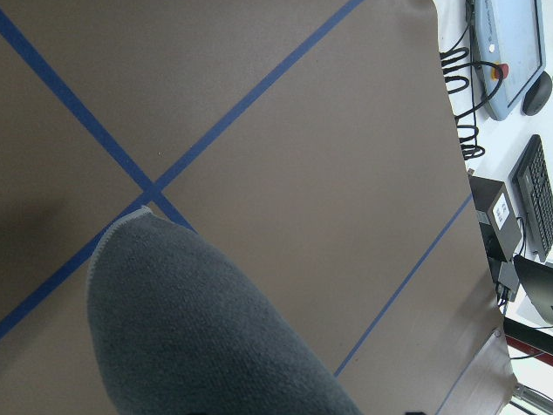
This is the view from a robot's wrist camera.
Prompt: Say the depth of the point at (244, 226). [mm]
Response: It's roughly 410 mm from the lens.

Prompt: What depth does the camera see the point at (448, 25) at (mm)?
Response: Its depth is about 709 mm.

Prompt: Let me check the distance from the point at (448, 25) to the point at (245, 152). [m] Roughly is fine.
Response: I'd say 0.53 m.

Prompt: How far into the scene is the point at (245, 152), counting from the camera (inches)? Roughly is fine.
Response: The point at (245, 152) sits about 15 in away.

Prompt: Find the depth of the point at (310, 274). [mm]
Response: Roughly 490 mm.

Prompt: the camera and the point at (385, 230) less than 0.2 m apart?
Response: No.

